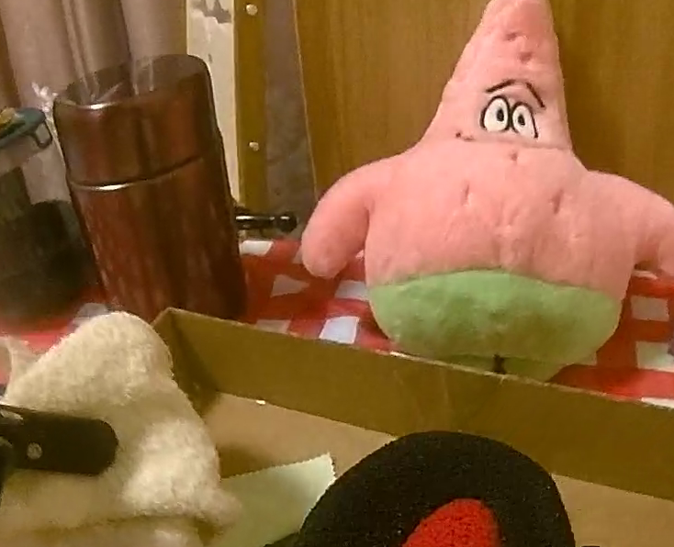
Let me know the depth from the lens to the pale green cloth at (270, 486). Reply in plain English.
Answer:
14 in from the camera.
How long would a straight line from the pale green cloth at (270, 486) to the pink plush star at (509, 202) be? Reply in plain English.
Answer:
Close to 8 in.
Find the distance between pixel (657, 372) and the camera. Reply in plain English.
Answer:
It's about 16 in away.
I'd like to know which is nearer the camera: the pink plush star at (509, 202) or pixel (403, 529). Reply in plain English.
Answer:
Going with pixel (403, 529).
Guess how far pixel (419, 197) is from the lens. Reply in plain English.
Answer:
Somewhere near 15 in.
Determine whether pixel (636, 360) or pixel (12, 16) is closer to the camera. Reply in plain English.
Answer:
pixel (636, 360)
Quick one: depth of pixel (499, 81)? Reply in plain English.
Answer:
Looks like 16 in.
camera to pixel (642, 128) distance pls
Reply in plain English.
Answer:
It's 18 in away.
